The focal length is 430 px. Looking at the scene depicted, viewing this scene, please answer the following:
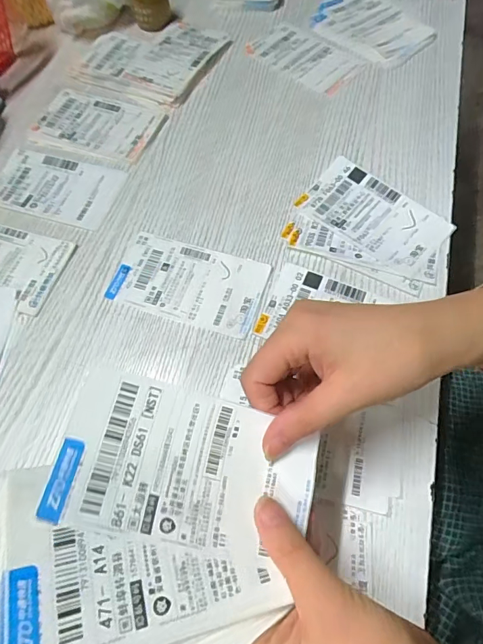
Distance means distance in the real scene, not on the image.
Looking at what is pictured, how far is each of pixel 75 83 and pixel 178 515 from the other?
19.27 inches

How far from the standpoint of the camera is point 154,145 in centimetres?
44.6

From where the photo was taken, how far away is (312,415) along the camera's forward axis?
0.738 feet

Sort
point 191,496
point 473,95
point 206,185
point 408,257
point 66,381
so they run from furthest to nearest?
point 473,95 → point 206,185 → point 408,257 → point 66,381 → point 191,496

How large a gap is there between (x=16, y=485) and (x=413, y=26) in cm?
62.7

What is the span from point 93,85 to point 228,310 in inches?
12.94

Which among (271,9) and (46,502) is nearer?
(46,502)

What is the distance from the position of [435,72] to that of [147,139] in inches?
13.24

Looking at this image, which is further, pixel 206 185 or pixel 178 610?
pixel 206 185

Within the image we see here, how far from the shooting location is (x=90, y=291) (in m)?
0.37

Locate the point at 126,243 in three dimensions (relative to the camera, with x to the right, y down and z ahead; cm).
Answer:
(-10.6, -7.2, 39.7)

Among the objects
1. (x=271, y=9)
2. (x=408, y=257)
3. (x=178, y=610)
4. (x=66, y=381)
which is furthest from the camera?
(x=271, y=9)

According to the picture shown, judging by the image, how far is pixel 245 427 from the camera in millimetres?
235

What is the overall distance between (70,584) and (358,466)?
198mm

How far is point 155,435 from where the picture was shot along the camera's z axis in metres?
0.22

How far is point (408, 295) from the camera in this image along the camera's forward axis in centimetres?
36.2

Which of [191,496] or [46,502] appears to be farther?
[191,496]

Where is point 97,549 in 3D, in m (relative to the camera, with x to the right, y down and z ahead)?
(-0.063, 0.099, 0.187)

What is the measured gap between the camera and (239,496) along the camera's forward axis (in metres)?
0.22

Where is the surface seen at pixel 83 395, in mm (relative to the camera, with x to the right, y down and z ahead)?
(-122, 57, 331)

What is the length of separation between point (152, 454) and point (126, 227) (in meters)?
0.25

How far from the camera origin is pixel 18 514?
183mm

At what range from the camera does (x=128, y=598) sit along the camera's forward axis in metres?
0.18
